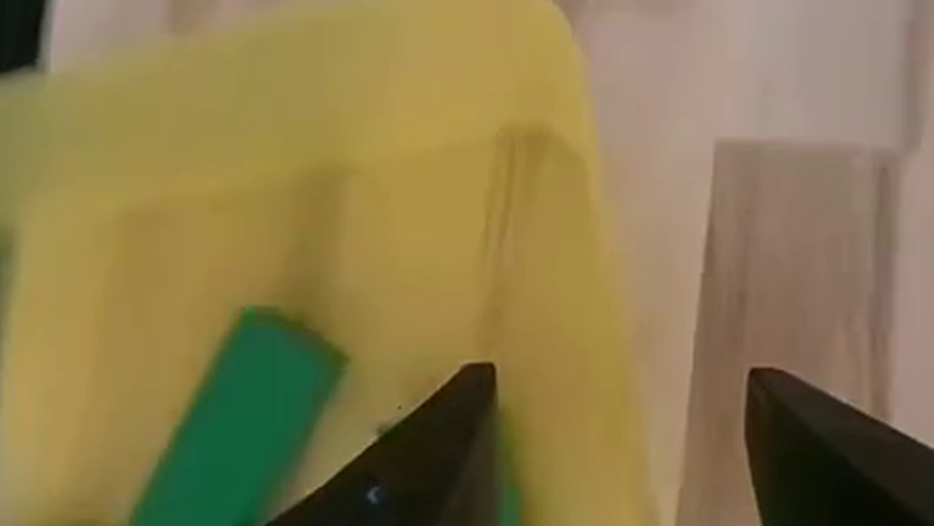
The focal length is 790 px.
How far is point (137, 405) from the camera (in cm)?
20.0
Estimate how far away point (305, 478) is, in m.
0.190
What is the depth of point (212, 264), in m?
0.201
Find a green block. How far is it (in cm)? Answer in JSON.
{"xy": [273, 381], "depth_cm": 18.4}
